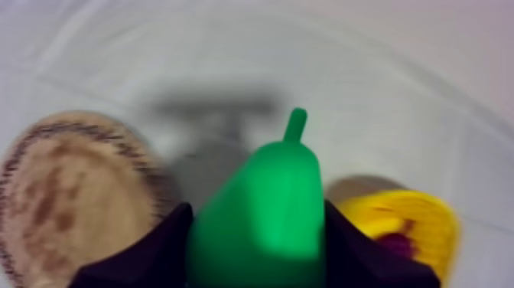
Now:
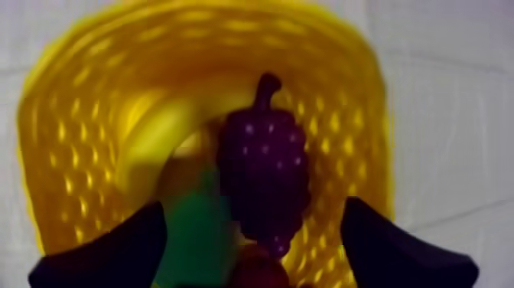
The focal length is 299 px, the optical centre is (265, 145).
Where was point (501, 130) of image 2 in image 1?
[497, 268]
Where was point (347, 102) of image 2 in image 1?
[439, 245]
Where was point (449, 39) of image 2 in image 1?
[486, 210]
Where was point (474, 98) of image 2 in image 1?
[487, 246]
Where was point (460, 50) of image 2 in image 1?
[489, 217]
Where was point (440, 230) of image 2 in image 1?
out of view
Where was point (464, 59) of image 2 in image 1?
[490, 223]
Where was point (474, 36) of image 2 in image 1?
[500, 209]
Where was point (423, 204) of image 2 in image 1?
out of view
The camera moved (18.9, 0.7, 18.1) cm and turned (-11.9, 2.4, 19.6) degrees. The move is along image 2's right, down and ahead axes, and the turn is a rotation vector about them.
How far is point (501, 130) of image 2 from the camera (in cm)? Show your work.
Same point in image 1: (497, 268)
Lens distortion: too large to triangulate
Depth by eye ≈ 29.5 cm
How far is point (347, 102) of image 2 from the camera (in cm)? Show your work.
Same point in image 1: (439, 245)
Lens distortion: too large to triangulate
Depth by eye ≈ 17.7 cm
